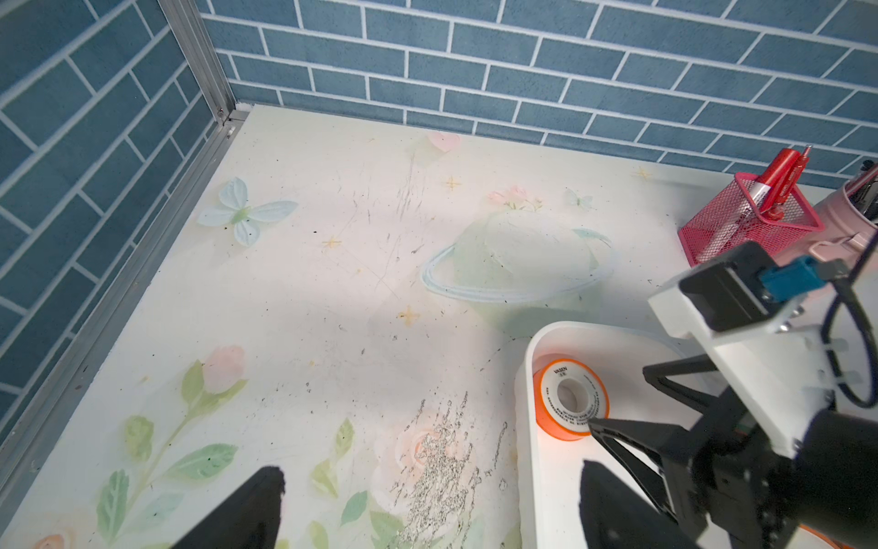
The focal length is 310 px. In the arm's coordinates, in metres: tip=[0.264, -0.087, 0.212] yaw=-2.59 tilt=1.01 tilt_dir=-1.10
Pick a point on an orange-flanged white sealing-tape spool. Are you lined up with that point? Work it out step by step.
Orange-flanged white sealing-tape spool: pixel (568, 387)
Spot straight below the gripper: (399, 480)
Error right in the image ≈ 0.155 m
Error up in the image ≈ 0.069 m
Image right, in the arm's axes = (cos(yaw), sin(yaw)) = (cos(-2.59), sin(-2.59)) = (-0.852, -0.524)
Image up, in the arm's axes = (-sin(yaw), cos(yaw)) = (0.524, -0.852)
Move = error right × image right + error up × image up = 0.155 × (-0.852, -0.524) + 0.069 × (0.524, -0.852) = (-0.096, -0.140) m
Target = tip + move = (0.264, -0.087) + (-0.096, -0.140) = (0.168, -0.227) m
Length of the move = √((-0.096)² + (-0.140)²) = 0.170 m
Lined up (within 0.02 m)? 0.170 ≥ 0.02, so no
